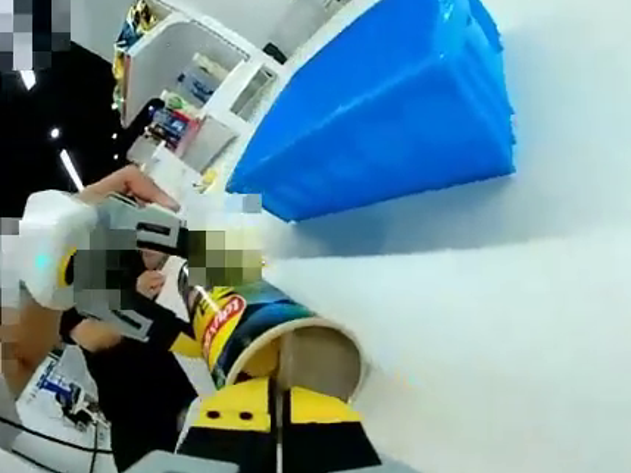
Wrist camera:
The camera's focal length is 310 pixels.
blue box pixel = column 389, row 130
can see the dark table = false
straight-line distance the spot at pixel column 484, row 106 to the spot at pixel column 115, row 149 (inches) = 237.1
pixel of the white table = column 536, row 320
